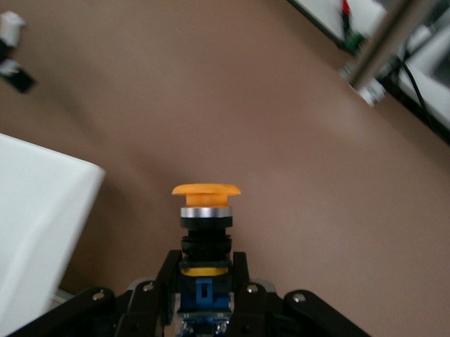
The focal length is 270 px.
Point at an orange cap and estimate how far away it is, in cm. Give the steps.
Position in the image: (200, 194)
Edges: (206, 184), (206, 206)
Apparent span = 206 - 184 = 22 px
Physical span ~ 1.1 cm
Depth = focal length * physical span / apparent span = 270 * 1.1 / 22 = 13.5 cm
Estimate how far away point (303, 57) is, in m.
0.48
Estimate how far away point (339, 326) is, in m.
0.09
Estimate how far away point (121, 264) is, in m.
0.48
